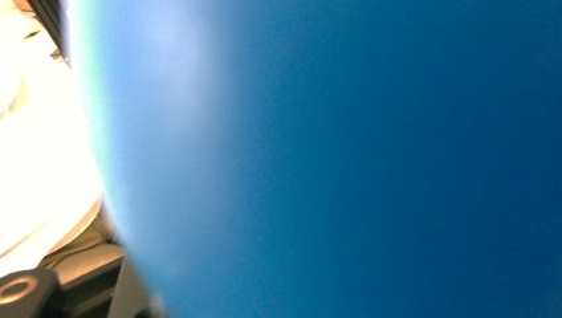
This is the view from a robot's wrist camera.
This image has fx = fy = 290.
* **camera range to the point at x=89, y=178 (centimetres):** 28.6
* **the point at x=48, y=47 camera range (centimetres):** 147.7
* **straight-line distance the point at x=31, y=182 to the point at x=70, y=172 (centimetres):** 3.4
* **measured depth of the point at x=31, y=191 (centimetres):** 24.5
